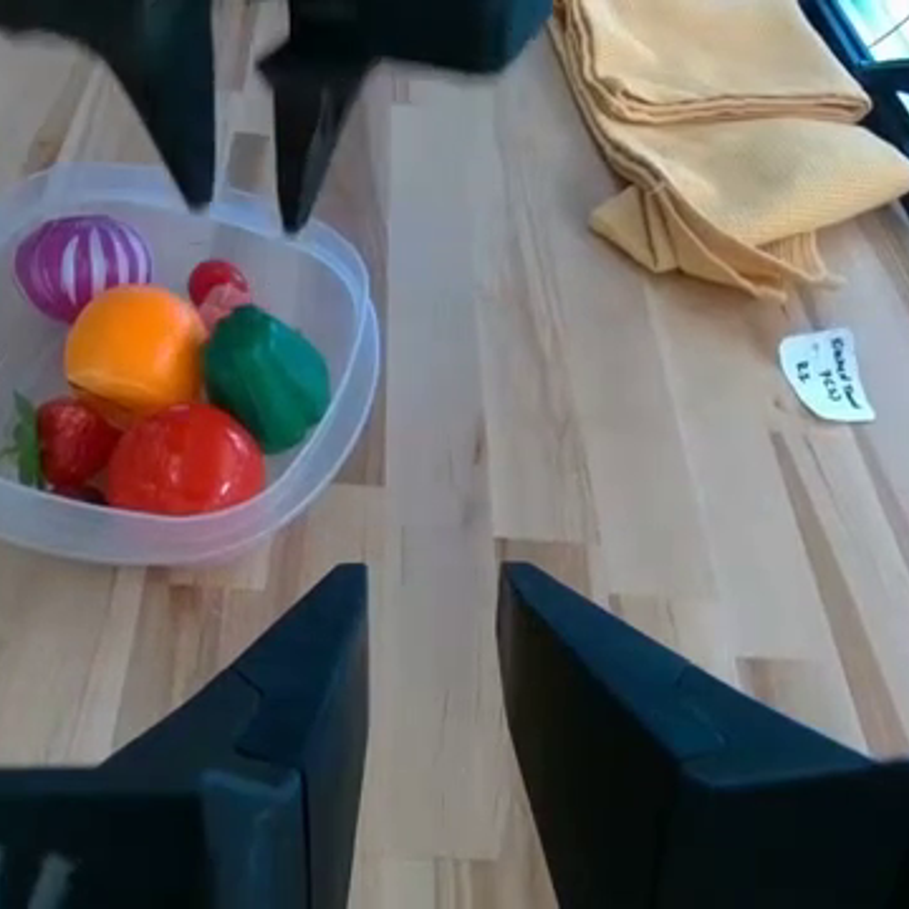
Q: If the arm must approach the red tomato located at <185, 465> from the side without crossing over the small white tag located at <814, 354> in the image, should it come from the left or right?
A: left
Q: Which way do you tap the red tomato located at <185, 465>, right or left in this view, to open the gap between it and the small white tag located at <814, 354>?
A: left
